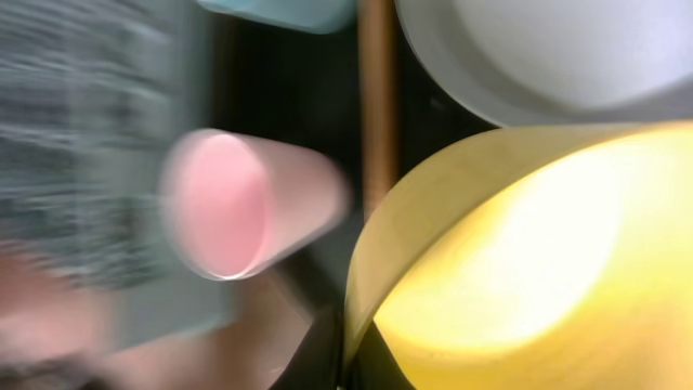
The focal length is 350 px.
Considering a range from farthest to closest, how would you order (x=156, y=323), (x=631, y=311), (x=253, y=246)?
(x=156, y=323), (x=253, y=246), (x=631, y=311)

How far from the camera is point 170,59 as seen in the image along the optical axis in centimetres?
23.7

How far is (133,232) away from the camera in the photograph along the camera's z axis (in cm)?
23.9

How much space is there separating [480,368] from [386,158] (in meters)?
0.124

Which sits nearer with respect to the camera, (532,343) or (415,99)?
(532,343)

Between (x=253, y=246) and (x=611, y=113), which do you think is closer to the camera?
(x=611, y=113)

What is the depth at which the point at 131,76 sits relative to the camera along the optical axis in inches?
8.81

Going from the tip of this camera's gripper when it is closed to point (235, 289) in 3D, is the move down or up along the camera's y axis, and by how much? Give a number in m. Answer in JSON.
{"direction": "down", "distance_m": 0.052}

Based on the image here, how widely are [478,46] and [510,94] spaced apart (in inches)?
1.25

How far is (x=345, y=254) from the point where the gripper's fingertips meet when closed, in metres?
0.153

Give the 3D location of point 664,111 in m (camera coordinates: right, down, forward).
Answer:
(0.141, -0.036, 0.153)

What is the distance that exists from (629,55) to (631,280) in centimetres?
10.3

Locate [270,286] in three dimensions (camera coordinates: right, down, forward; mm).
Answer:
(-61, 78, 295)

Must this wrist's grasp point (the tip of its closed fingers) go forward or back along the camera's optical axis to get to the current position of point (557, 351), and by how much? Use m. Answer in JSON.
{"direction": "forward", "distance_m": 0.037}

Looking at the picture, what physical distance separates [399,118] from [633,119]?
11.4 cm

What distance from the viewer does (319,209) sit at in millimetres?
213

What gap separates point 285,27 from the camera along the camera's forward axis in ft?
0.825

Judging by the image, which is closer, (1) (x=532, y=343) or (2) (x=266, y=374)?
(1) (x=532, y=343)

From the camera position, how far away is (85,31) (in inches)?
8.13

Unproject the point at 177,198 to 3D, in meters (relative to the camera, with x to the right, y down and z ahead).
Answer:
(-0.095, 0.003, 0.199)

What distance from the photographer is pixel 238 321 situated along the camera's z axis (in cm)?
32.0

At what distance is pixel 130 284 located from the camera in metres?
0.241

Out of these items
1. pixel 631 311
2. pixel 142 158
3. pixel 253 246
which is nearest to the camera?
pixel 631 311

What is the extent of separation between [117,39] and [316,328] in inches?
8.93

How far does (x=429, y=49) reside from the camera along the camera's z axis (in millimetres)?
198

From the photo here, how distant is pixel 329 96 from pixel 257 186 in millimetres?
79

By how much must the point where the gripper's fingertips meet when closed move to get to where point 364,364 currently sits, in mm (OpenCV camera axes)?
(4, -5, -33)
